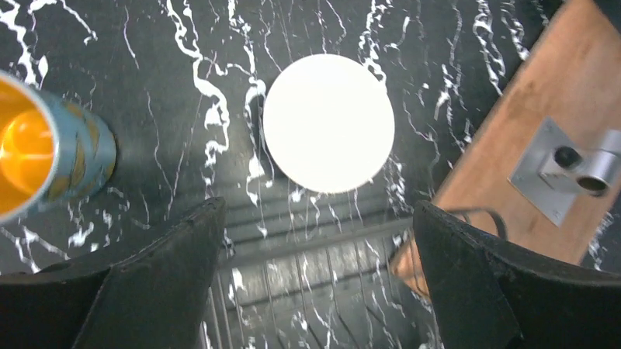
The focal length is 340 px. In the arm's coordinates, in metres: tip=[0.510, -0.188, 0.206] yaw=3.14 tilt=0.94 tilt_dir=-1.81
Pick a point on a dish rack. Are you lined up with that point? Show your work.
Dish rack: pixel (307, 292)
Going straight down, the gripper lands at: (262, 189)
Gap right in the picture ≈ 0.045 m
Gap up in the picture ≈ -0.105 m
Picture right, in the arm's axes = (cos(yaw), sin(yaw)) = (cos(3.14), sin(3.14)) = (-1.000, 0.002)
Picture up, in the arm's axes = (-sin(yaw), cos(yaw)) = (-0.002, -1.000)
Move = gap right × picture right + gap up × picture up = 0.045 × (-1.000, 0.002) + (-0.105) × (-0.002, -1.000) = (-0.045, 0.105) m
Target = tip + move = (0.510, -0.188) + (-0.045, 0.105) = (0.465, -0.083) m
Distance to move = √((-0.045)² + 0.105²) = 0.114 m
Lined up (within 0.02 m)? 0.114 ≥ 0.02, so no
